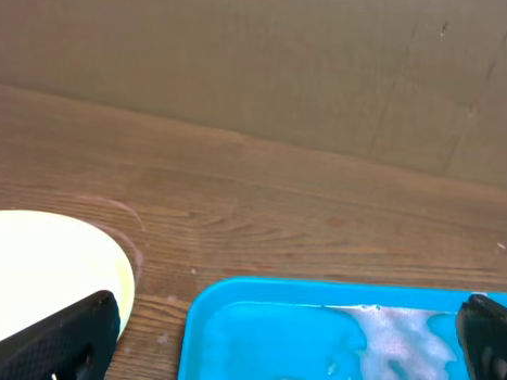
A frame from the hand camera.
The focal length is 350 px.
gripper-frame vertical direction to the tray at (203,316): Down.
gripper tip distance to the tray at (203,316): 201 millimeters.
